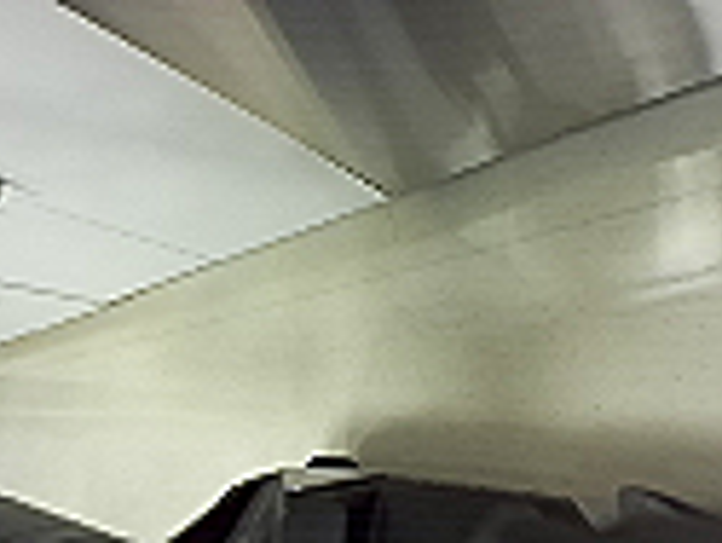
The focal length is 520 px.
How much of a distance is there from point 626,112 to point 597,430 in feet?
1.513

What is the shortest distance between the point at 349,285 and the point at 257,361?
28.5 centimetres

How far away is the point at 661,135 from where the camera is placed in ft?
2.396

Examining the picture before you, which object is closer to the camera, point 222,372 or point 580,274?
point 580,274

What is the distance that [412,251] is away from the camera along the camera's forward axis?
0.941 meters

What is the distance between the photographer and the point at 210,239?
3.401 feet

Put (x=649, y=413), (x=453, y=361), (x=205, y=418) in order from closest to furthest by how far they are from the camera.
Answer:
1. (x=649, y=413)
2. (x=453, y=361)
3. (x=205, y=418)

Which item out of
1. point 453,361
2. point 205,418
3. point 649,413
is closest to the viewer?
point 649,413

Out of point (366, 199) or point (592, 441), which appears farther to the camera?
point (366, 199)

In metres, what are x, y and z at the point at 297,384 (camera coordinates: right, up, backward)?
(-0.125, -0.224, -1.037)

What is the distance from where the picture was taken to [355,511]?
0.598 meters

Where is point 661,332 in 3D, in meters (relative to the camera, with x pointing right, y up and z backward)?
(0.398, -0.080, -0.684)

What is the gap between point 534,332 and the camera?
77.7 cm

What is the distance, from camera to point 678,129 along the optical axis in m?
0.718

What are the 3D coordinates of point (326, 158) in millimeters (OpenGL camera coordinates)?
(-50, 166, -767)

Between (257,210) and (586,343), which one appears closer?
(586,343)

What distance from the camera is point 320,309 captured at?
105.0cm

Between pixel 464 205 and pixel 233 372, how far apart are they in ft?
2.097

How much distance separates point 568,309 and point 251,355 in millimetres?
684

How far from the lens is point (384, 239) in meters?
0.991

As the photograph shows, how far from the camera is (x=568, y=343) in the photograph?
74.6 centimetres

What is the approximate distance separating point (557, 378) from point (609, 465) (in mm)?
128

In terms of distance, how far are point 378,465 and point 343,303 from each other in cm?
30.4
